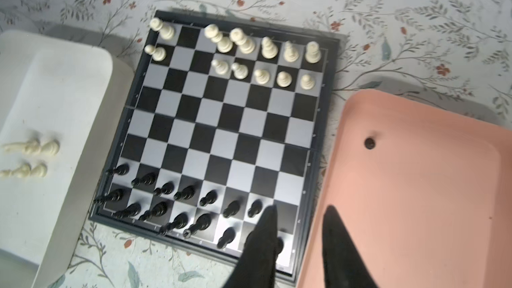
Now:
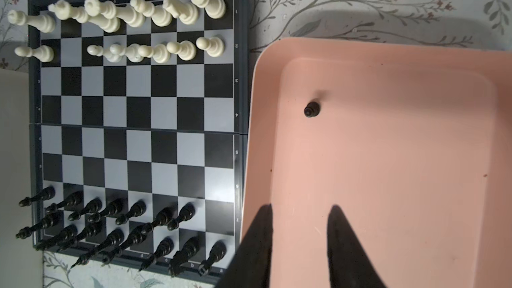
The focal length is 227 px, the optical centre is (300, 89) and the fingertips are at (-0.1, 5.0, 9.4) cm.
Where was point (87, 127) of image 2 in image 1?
[180, 119]
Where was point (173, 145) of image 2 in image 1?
[255, 149]
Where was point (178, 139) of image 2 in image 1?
[261, 145]
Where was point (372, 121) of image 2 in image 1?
[413, 162]
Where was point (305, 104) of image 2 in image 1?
[364, 138]
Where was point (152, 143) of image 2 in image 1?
[237, 144]
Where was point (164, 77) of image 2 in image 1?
[259, 95]
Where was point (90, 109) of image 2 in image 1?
[187, 106]
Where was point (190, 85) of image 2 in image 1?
[280, 105]
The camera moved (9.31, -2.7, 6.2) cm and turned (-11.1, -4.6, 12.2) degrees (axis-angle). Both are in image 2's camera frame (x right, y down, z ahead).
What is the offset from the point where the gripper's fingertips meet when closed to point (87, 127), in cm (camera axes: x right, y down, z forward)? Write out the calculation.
Match in image 1: (180, 119)
Lens distortion: small
With the camera's turn undone = (180, 119) rotated by (11.1, 4.6, -12.2) degrees = (208, 96)
Shift in x = 208 - 87 = 121 px
Pixels from centre = 208 - 300 = -92 px
Depth = (focal length × move right - pixels from centre × move ahead) / shift = (227 × 9.31 - (-92) × 6.2) / 121 = (2113.37 - (-570.4)) / 121 = 2683.77 / 121 = 22.2 cm
Right of the camera ≈ -20.9 cm
Down from the camera ≈ 3.5 cm
From the fingertips = (right, down, depth) - fingertips = (-20.9, 3.5, 22.2) - (-0.1, 5.0, 9.4) = (-20.8, -1.5, 12.8) cm
Between the fingers? no
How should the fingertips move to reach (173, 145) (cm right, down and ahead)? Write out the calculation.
Match in image 1: (255, 149)
Lens distortion: small
With the camera's turn undone = (255, 149) rotated by (11.1, 4.6, -12.2) degrees = (283, 109)
Shift in x = 283 - 173 = 110 px
Pixels from centre = 283 - 300 = -17 px
Depth = (focal length × move right - pixels from centre × move ahead) / shift = (227 × 9.31 - (-17) × 6.2) / 110 = (2113.37 - (-105.4)) / 110 = 2218.77 / 110 = 20.2 cm
Right of the camera ≈ -11.4 cm
Down from the camera ≈ 4.7 cm
From the fingertips = (right, down, depth) - fingertips = (-11.4, 4.7, 20.2) - (-0.1, 5.0, 9.4) = (-11.3, -0.3, 10.8) cm
Between the fingers? no
